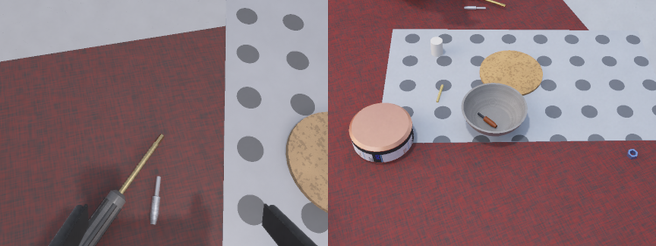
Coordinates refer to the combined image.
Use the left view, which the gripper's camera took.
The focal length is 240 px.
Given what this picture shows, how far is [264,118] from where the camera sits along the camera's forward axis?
247 mm

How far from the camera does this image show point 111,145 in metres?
0.222

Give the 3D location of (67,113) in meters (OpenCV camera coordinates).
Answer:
(-0.093, -0.008, 0.232)

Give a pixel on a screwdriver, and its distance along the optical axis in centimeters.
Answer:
[110,208], 18.2 centimeters

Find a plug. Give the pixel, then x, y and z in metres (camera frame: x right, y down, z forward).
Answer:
(155, 202), at (-0.007, 0.067, 0.196)

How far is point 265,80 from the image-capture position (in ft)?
0.877

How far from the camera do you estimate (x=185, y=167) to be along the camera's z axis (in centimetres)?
21.9

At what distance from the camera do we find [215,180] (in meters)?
0.216

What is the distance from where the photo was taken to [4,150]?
0.211 metres

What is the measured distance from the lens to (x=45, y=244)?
7.17 inches

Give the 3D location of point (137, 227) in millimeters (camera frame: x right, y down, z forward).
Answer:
(-22, 87, 193)

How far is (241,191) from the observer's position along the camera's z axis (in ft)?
0.700
